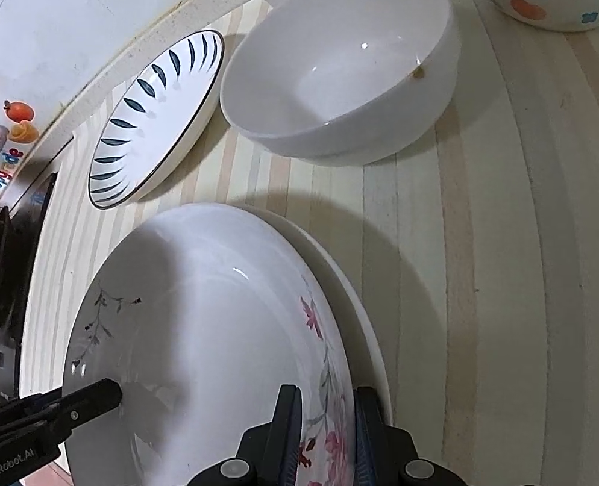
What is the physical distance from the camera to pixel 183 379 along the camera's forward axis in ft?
0.615

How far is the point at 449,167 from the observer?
14.9 cm

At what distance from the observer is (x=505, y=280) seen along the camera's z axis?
0.122 m

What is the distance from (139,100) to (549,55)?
1.131ft

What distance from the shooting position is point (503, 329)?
11.7cm

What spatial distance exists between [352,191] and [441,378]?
9.3 centimetres

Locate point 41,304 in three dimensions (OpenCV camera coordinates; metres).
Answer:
(-0.326, 0.063, 0.382)

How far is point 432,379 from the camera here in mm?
126

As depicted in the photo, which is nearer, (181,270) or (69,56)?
(181,270)

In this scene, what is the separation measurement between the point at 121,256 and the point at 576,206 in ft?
0.725

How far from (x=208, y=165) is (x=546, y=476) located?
25.2 centimetres

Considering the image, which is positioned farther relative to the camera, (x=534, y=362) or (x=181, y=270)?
(x=181, y=270)

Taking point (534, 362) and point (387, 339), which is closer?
point (534, 362)

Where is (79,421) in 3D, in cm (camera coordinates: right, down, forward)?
(-12.7, 9.5, 16.5)

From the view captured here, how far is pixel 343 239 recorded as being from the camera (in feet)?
0.548

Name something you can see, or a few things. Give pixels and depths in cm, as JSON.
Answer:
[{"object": "plain white bowl", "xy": [344, 61], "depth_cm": 19.4}, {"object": "blue-leaf plate", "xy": [155, 115], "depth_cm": 32.5}, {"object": "plain white plate", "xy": [369, 350], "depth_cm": 11.3}]

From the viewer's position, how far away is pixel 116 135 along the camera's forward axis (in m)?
0.329

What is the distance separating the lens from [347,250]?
6.46 inches
